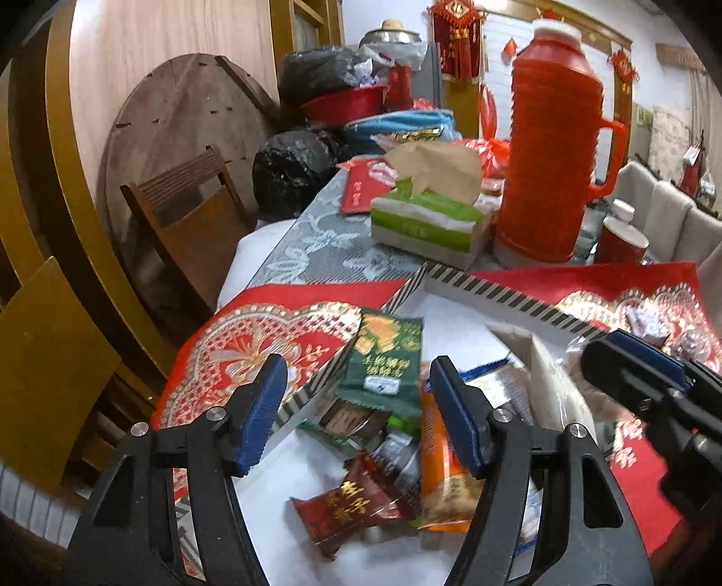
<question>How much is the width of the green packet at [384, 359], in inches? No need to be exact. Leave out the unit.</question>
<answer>2</answer>
